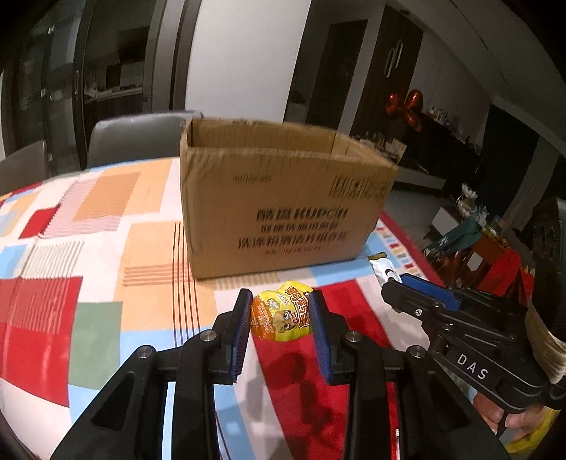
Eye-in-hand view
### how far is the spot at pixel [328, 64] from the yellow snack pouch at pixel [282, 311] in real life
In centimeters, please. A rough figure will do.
348cm

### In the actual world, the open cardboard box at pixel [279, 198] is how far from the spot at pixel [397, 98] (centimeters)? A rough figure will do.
263cm

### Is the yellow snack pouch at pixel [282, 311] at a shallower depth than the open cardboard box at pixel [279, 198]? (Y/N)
Y

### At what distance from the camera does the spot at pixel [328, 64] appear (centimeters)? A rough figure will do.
233cm

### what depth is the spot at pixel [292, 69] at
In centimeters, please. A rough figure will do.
97cm

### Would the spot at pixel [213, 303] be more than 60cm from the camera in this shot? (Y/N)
N

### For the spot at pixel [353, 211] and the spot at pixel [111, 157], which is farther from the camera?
the spot at pixel [111, 157]

